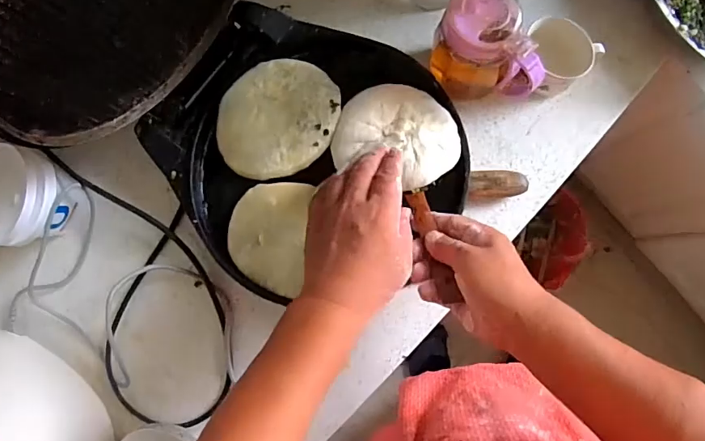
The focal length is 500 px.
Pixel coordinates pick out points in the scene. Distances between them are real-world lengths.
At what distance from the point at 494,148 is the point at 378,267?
266mm

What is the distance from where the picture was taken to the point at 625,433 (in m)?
0.320

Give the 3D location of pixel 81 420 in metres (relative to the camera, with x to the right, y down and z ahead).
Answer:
(-0.346, 0.235, 0.528)

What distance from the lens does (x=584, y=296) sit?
146.2cm

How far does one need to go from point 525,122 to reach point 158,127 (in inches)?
16.71

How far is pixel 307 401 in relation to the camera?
1.146 feet

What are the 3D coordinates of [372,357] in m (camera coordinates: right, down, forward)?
(0.023, 0.156, 0.557)

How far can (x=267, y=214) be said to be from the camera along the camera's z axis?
0.525 m

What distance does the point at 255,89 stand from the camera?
0.540 m

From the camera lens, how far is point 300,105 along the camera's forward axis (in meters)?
0.526

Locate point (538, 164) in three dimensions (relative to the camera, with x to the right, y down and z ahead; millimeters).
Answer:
(218, -73, 566)

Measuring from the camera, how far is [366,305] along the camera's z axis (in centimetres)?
38.5

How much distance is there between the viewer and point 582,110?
0.573 meters

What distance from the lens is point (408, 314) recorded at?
0.563m

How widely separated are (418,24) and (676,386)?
0.505 m

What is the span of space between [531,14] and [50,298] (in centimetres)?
74.6
